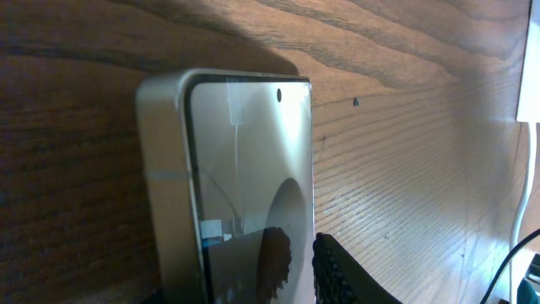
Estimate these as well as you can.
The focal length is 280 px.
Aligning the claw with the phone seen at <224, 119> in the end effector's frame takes 1 cm left and 5 cm up.
